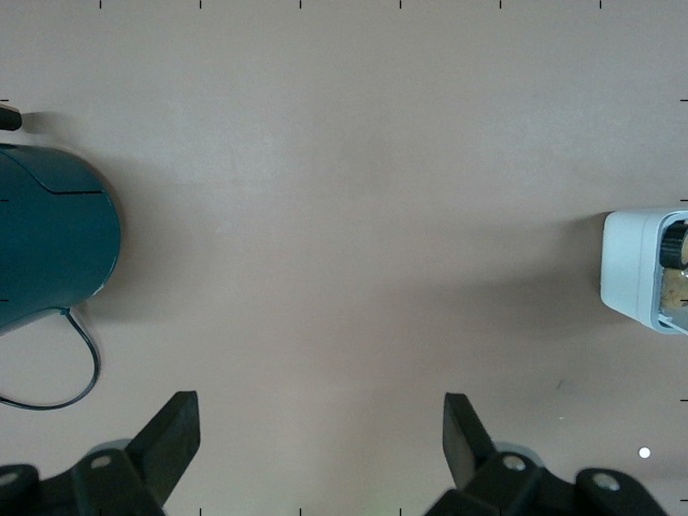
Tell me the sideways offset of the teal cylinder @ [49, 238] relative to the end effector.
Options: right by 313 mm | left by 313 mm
left by 313 mm
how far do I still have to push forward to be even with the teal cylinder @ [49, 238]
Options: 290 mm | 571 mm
290 mm
